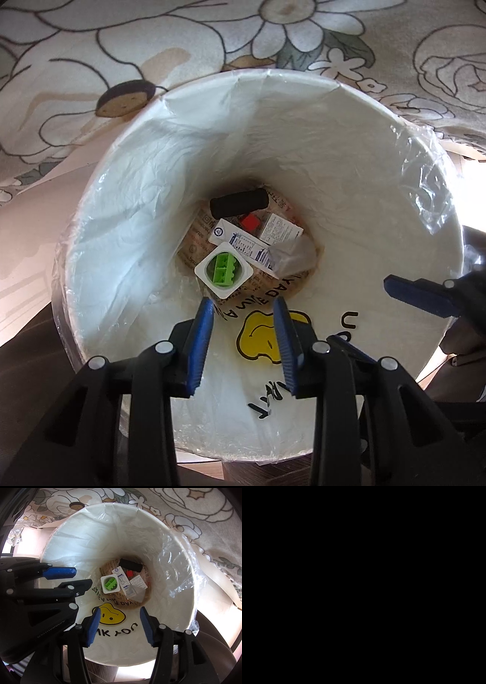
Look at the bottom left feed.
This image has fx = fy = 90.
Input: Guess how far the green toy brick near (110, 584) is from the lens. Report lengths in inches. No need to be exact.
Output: 13 inches.
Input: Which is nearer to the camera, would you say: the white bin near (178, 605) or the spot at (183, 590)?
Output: The spot at (183, 590).
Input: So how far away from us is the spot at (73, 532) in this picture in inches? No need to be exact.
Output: 5 inches.
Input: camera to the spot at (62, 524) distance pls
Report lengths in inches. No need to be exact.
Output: 4 inches.
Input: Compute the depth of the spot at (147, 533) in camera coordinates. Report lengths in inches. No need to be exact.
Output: 4 inches.
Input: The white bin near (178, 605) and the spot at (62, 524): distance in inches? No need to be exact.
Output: 8 inches.
